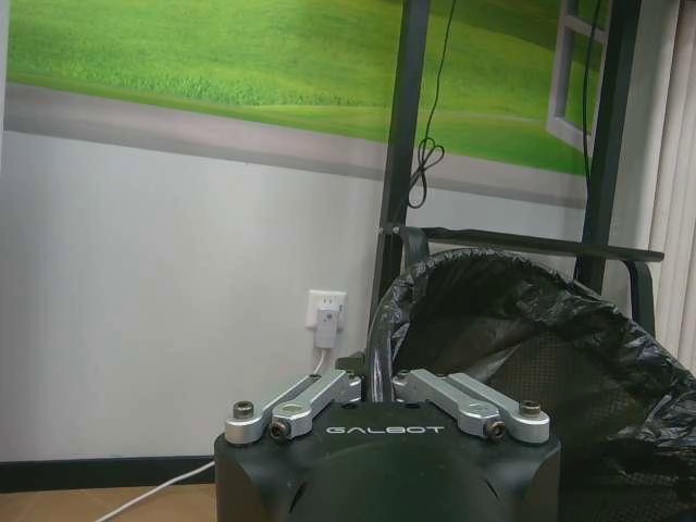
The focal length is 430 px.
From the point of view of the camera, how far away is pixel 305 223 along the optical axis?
0.92m

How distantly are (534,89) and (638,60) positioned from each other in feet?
0.83

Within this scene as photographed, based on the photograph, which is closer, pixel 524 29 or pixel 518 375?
pixel 518 375

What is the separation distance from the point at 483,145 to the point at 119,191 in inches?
31.73

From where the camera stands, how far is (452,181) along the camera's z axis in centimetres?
100.6

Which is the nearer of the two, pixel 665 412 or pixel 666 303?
pixel 665 412

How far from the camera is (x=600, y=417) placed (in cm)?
26.7

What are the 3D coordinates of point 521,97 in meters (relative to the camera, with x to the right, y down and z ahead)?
(0.418, -0.411, 1.033)

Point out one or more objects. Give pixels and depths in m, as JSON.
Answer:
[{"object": "bin", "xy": [521, 359], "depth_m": 0.279}, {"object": "black liner", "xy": [610, 338], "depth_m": 0.272}]

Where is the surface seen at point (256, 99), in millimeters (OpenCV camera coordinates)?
(-193, -343, 877)

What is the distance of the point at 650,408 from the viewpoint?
0.849 ft

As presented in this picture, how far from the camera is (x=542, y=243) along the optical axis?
0.74 meters

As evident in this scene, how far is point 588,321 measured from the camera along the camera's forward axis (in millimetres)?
275

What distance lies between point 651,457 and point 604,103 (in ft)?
3.21

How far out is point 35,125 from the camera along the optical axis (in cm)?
78.1

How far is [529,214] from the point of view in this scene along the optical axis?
1.07m

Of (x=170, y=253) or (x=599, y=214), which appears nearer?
(x=170, y=253)

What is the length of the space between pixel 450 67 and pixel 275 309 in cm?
67.9
